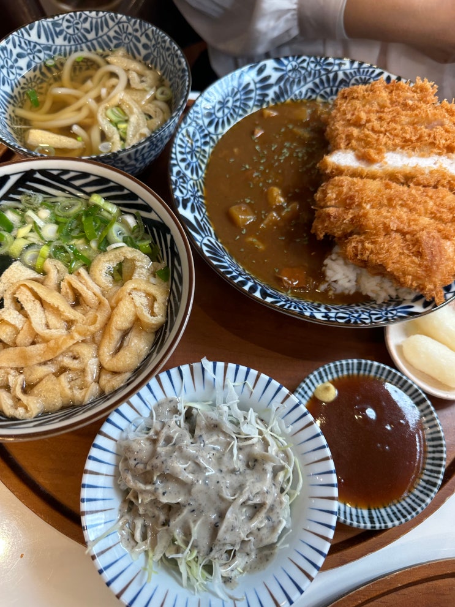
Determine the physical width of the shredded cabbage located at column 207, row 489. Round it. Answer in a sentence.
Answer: It's about 10cm across.
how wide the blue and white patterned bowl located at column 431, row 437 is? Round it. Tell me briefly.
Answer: 9cm
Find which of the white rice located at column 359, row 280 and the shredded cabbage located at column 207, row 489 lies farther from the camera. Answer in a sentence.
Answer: The white rice is more distant.
